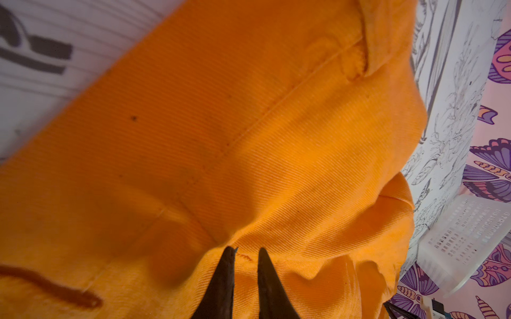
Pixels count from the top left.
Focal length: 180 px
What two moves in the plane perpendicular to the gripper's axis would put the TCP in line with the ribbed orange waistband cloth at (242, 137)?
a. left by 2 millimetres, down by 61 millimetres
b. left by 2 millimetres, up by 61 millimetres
b. left by 2 millimetres, up by 61 millimetres

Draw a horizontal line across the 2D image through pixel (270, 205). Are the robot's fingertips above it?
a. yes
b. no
b. no

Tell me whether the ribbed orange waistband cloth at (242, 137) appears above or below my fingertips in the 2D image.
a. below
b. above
b. above

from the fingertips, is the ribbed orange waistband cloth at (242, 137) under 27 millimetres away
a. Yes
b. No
b. No

